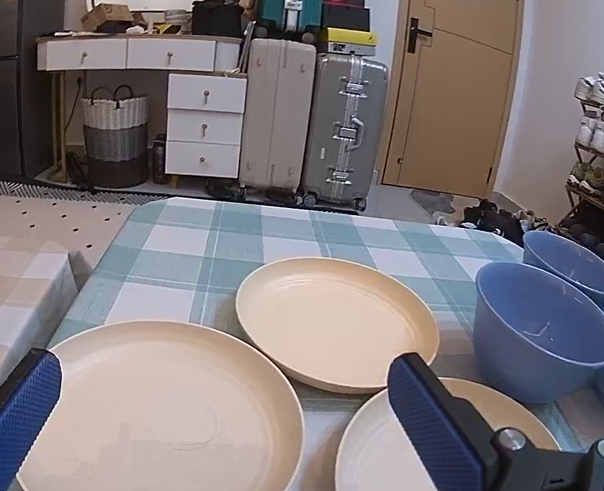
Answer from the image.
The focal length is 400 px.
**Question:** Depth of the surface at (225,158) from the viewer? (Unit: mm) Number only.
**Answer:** 2036

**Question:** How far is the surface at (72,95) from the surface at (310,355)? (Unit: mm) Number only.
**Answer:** 2330

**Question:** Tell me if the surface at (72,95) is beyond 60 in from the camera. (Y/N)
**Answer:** Y

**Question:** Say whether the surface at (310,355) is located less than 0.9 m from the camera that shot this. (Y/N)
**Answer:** Y

